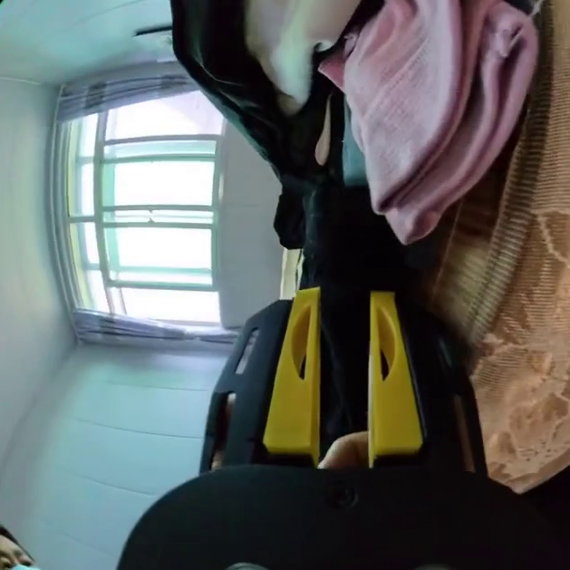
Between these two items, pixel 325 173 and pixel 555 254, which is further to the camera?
pixel 325 173

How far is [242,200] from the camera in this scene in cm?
254.2

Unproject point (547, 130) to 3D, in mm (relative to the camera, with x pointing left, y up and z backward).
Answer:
(-120, 83, -66)

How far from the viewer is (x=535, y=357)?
9.5 cm

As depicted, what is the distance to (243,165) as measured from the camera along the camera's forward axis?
240.2 centimetres

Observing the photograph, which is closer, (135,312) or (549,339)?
(549,339)

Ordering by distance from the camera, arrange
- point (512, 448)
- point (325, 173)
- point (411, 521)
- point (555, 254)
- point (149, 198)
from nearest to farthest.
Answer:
point (411, 521)
point (555, 254)
point (512, 448)
point (325, 173)
point (149, 198)

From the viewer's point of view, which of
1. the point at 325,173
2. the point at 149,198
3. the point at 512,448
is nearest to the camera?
the point at 512,448

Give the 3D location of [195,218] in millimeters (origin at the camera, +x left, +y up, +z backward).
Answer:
(998, 718, -2742)

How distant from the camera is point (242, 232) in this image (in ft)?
8.756

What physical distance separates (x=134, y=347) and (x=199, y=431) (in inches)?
65.93

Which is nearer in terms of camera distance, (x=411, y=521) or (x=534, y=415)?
(x=411, y=521)

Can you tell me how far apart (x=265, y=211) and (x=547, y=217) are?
2.589m

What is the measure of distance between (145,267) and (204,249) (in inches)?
32.84

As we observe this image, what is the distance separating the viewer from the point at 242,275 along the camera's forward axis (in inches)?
112.70

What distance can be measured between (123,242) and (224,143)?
1.657 metres

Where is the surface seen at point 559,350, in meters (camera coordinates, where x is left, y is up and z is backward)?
(-0.153, -0.035, -0.084)

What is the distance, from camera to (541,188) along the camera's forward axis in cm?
7.8

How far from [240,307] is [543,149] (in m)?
3.050

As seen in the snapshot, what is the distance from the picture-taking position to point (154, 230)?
280.5cm

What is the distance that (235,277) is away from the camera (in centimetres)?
288.2

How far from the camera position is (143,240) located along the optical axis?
2.855m

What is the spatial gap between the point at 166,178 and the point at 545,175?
3.073 meters
